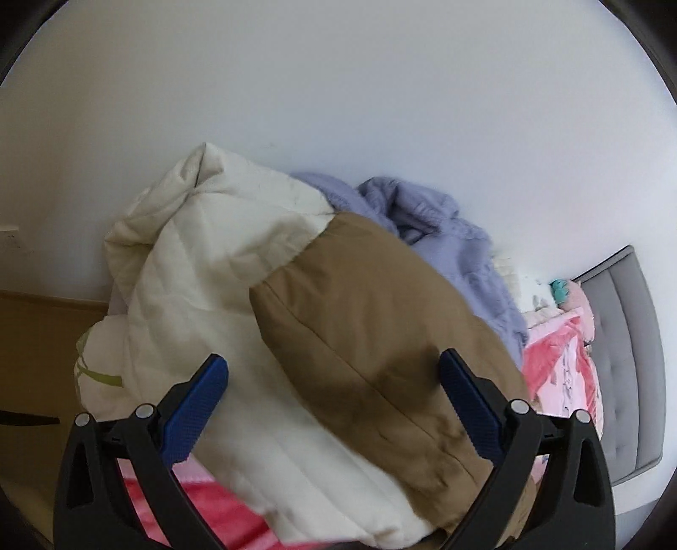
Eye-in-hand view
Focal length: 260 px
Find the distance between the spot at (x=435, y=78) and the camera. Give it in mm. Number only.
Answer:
223
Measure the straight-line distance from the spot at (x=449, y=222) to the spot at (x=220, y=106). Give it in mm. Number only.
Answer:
379
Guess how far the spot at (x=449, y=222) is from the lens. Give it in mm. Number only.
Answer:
401
